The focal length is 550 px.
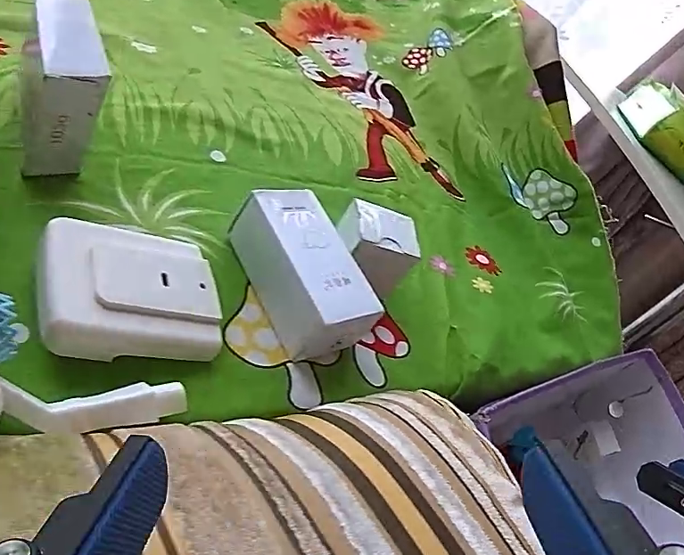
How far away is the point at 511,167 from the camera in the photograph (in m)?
0.517

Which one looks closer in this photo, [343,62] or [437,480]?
[437,480]

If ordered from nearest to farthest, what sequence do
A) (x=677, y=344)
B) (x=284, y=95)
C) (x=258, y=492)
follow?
(x=258, y=492) < (x=284, y=95) < (x=677, y=344)

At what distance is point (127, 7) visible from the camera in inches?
15.77

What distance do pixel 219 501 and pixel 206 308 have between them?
4.38 inches

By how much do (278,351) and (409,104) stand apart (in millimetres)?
342

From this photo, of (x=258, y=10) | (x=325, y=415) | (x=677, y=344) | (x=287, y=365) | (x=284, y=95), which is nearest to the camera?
(x=325, y=415)

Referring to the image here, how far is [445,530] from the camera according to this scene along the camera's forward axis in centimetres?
17.5

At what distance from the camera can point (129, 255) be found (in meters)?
0.233

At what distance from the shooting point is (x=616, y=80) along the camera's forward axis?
0.936 meters

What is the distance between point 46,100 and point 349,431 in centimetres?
20.3

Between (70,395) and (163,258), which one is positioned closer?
(70,395)

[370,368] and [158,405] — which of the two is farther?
[370,368]

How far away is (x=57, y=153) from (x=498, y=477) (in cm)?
26.3

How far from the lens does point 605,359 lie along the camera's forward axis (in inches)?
16.65

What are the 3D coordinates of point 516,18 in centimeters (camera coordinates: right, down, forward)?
(18.9, -28.3, 53.0)

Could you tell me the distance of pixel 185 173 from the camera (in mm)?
316

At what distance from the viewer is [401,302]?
344mm

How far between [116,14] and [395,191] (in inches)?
10.69

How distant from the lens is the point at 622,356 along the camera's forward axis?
0.443 meters

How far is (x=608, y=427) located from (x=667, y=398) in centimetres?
6.9

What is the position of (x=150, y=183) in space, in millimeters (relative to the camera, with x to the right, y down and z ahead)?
(-109, -54, 296)

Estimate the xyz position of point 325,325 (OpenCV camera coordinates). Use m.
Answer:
(-0.007, 0.022, 0.253)
